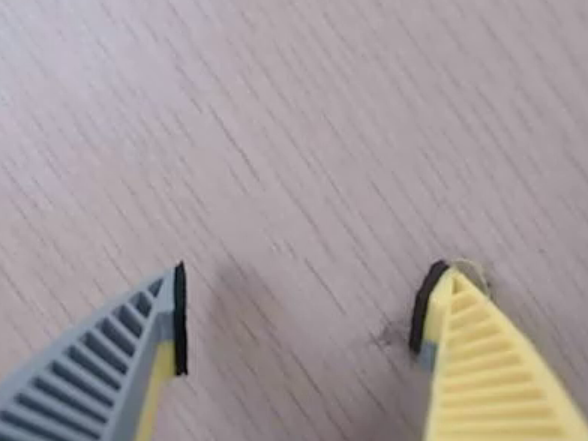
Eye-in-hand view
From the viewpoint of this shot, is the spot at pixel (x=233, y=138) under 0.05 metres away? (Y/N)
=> N.
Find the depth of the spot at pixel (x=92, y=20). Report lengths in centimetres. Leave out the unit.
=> 11.9
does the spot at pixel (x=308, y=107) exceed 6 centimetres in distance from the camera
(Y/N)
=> Y.
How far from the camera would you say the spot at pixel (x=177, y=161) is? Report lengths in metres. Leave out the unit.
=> 0.123
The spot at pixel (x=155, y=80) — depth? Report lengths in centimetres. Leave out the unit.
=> 12.1
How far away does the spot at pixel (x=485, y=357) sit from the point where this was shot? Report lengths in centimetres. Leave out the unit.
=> 10.1
